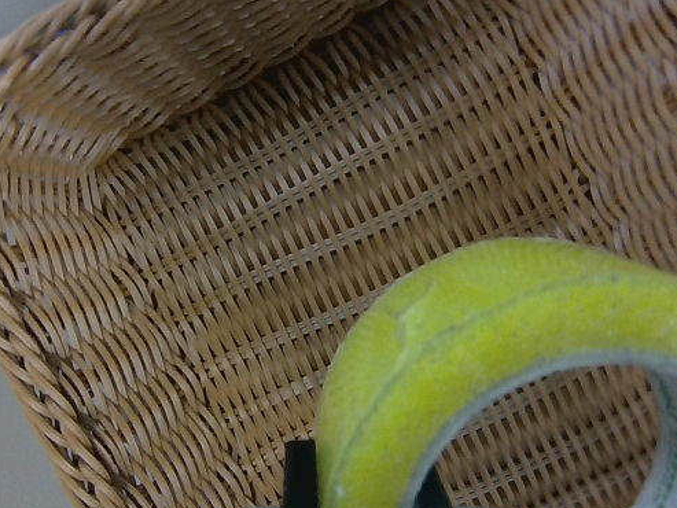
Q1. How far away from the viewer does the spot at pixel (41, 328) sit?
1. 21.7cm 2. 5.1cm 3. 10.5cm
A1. 1. 21.7cm

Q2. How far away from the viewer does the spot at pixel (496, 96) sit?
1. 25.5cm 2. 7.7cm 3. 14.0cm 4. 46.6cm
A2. 1. 25.5cm

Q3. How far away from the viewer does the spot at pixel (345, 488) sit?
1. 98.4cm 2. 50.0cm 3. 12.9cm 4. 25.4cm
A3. 3. 12.9cm

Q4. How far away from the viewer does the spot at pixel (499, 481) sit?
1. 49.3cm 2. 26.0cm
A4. 2. 26.0cm

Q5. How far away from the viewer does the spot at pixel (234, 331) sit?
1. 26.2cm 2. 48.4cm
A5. 1. 26.2cm

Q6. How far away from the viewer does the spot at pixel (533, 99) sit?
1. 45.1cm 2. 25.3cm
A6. 2. 25.3cm

